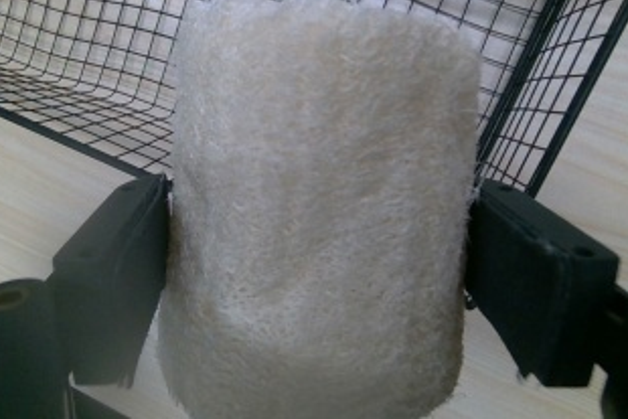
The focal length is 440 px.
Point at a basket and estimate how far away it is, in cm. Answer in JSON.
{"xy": [23, 19], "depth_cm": 27.4}
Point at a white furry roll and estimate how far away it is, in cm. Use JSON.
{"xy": [310, 316], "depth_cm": 6.8}
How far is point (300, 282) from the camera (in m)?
0.068
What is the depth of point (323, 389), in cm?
6.9
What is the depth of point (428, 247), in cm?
7.1
